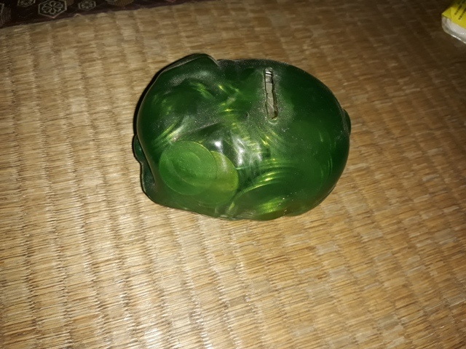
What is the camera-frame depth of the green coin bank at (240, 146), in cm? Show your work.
Opposite edges: (133, 136), (349, 136)
Actual size parallel to the image plane ≈ 11.8 cm
Size in the image = 349 − 133 = 216 px
Focal length ≈ 360 px
Distance = focal length × actual size / size in the image = 360 × 11.8 / 216 = 19.7 cm
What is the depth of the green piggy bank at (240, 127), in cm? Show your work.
Opposite edges: (132, 136), (349, 136)
Actual size parallel to the image plane ≈ 11.8 cm
Size in the image = 349 − 132 = 217 px
Distance = focal length × actual size / size in the image = 360 × 11.8 / 217 = 19.6 cm
